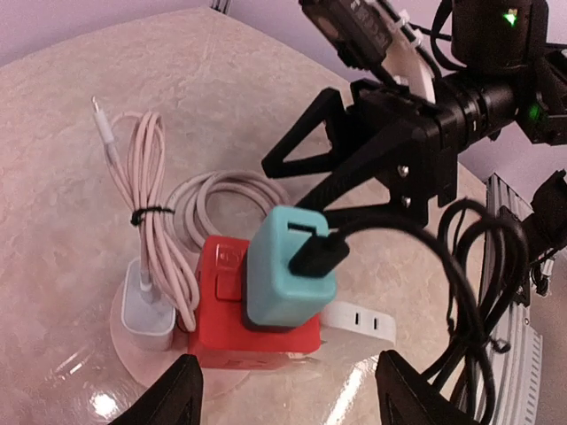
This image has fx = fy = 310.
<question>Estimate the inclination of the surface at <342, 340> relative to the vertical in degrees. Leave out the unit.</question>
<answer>1</answer>
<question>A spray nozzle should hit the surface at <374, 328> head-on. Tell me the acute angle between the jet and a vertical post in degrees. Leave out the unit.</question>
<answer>6</answer>
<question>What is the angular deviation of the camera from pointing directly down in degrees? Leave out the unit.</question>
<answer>42</answer>
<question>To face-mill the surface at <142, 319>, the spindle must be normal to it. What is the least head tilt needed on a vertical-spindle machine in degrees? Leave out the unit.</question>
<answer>4</answer>
